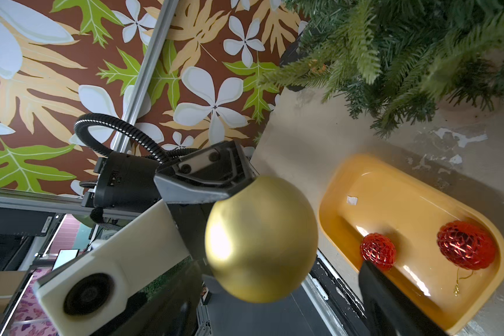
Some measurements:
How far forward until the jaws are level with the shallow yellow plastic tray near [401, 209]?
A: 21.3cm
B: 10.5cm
A

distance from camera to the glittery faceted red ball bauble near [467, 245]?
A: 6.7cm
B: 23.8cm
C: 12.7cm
B

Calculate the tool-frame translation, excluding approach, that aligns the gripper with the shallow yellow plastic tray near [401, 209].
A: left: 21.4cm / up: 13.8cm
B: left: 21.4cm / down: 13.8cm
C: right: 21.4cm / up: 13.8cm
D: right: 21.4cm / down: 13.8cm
D

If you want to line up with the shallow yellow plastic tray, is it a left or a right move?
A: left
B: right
B

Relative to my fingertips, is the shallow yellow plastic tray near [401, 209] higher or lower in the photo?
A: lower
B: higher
B

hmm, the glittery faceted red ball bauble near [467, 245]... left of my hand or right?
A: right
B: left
A

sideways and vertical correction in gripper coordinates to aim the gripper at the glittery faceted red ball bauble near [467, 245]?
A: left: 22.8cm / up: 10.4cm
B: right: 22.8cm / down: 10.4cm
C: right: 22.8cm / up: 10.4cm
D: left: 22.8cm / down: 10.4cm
B

